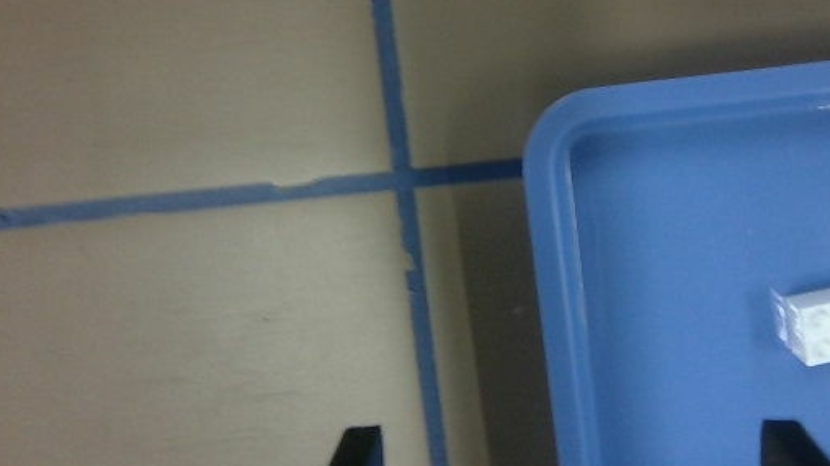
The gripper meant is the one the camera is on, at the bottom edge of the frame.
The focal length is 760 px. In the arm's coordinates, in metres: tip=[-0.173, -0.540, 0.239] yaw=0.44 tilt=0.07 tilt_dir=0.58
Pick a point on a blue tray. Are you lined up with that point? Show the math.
Blue tray: at (688, 197)
Going straight down, the gripper lands at: (504, 243)
Gap right in the image ≈ 0.096 m
Gap up in the image ≈ 0.022 m
Image right, in the arm's axes = (cos(yaw), sin(yaw)) = (cos(0.44), sin(0.44)) = (0.905, 0.426)
Image up, in the arm's axes = (-sin(yaw), cos(yaw)) = (-0.426, 0.905)
Move = gap right × image right + gap up × image up = 0.096 × (0.905, 0.426) + 0.022 × (-0.426, 0.905) = (0.078, 0.061) m
New position = tip + move = (-0.173, -0.540) + (0.078, 0.061) = (-0.095, -0.479) m
Distance to move = √(0.078² + 0.061²) = 0.099 m
Lined up (within 0.02 m)? 0.099 ≥ 0.02, so no
